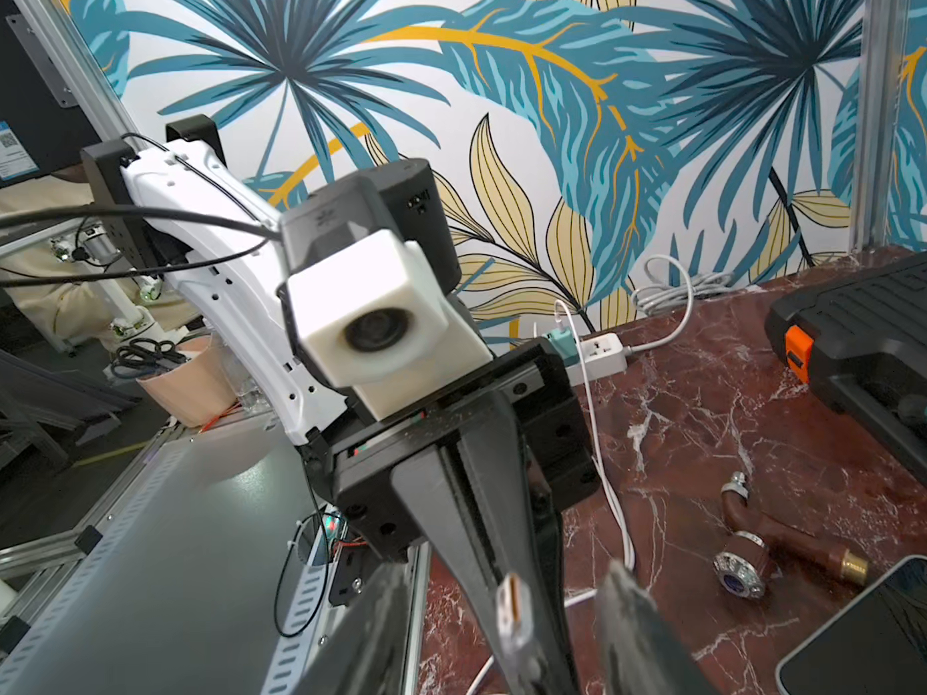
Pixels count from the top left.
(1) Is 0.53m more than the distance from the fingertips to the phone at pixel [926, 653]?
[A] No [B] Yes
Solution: [B]
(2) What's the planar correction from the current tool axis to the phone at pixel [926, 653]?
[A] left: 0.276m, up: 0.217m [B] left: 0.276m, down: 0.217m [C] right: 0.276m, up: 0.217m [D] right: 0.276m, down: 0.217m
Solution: [D]
